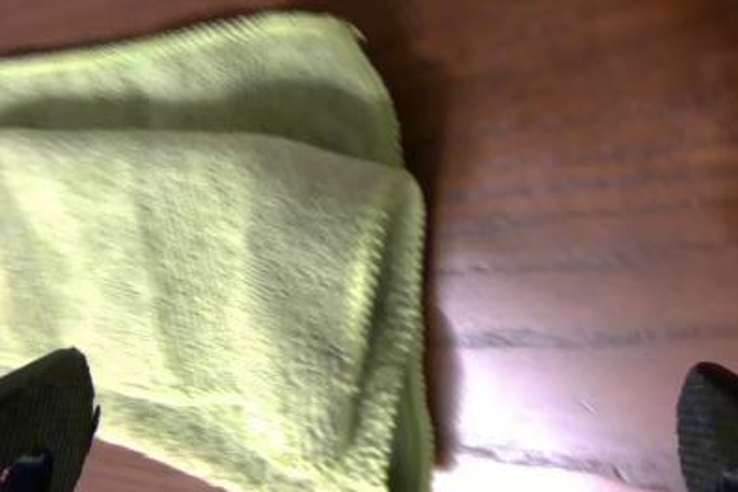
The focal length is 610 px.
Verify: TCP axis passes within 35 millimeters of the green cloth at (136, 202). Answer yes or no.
no
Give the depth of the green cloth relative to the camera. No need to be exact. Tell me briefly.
The camera is 159 millimeters from the green cloth.
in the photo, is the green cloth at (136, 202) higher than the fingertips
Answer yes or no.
Yes.
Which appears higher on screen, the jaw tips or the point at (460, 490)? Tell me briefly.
The jaw tips are higher in the picture.
